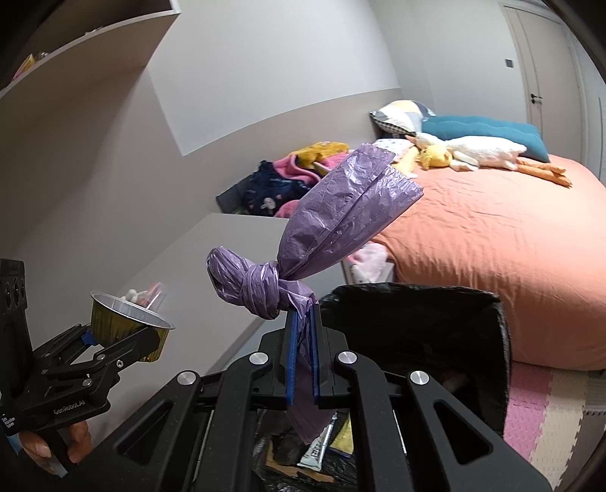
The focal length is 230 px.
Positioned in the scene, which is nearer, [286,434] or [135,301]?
[286,434]

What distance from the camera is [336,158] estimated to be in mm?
875

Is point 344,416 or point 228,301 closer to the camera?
point 228,301

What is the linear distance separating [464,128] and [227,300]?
1823 mm

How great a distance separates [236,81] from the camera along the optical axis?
2.206 feet

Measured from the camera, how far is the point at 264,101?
2.608 feet

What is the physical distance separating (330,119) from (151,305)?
1.228 m

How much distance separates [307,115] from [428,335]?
3.486 feet

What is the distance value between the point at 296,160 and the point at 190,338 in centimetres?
63.3

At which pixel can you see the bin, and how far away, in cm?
[436, 303], 35.0 cm

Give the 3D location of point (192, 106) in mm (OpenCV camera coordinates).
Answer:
(-364, -489, 582)

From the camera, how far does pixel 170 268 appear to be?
518mm

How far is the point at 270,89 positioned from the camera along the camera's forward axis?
80.0cm

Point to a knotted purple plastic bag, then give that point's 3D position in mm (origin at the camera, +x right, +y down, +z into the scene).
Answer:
(333, 212), at (16, -22, 119)

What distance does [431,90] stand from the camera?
71.13 inches

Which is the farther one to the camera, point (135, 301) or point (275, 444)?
point (135, 301)

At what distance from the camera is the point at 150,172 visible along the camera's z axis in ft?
1.792

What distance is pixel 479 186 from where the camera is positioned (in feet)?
2.845

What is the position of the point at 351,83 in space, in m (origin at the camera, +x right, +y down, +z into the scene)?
(0.325, -1.175, 1.253)
